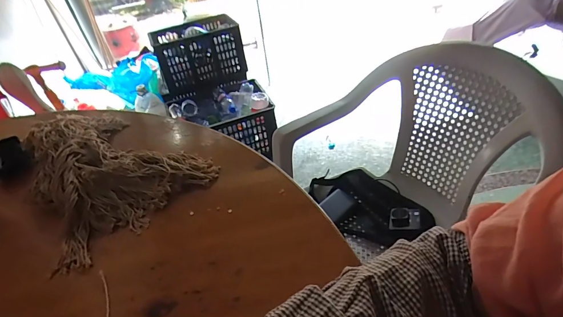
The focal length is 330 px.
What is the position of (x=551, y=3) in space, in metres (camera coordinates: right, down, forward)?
(1.479, -0.848, 1.815)

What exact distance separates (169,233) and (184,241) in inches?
1.06

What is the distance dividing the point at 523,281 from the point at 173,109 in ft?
5.004

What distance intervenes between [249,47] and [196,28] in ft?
3.076

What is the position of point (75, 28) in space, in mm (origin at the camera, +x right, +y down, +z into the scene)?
(-1417, -892, 2278)

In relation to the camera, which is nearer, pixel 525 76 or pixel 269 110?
pixel 525 76

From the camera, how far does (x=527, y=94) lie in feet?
2.140

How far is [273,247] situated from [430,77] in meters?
0.641

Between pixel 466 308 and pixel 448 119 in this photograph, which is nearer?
pixel 466 308

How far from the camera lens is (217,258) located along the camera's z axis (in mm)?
402

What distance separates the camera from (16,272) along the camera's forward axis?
0.479 meters

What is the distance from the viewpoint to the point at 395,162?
953 millimetres

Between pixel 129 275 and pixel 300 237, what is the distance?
21.1 centimetres

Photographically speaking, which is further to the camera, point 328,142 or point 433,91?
point 328,142

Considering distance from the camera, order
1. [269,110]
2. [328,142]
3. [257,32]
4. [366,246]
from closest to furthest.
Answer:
[366,246], [269,110], [328,142], [257,32]

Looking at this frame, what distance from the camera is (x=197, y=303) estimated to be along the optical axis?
36.6cm

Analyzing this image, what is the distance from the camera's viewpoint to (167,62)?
60.70 inches

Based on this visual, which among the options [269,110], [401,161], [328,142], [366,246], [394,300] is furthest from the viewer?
[328,142]

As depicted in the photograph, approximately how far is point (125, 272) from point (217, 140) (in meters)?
0.254

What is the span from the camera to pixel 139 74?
6.322ft

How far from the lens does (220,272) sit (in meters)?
0.388

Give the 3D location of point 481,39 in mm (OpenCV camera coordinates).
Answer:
(1123, -670, 1868)

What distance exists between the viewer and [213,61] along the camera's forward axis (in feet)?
5.385
